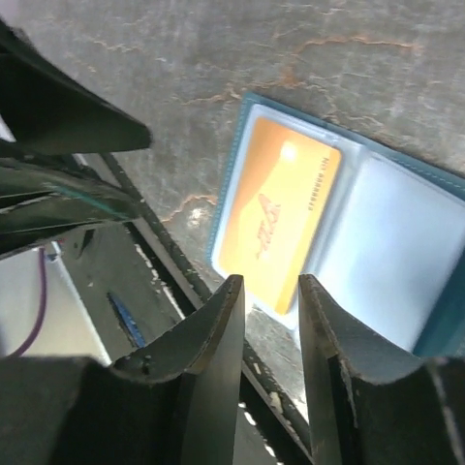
The camera is separated from the orange credit card near x=290, y=169 by 195 millimeters.
Measured left/right from the fingertips, the orange credit card near x=290, y=169 sits 8 millimeters to the right.
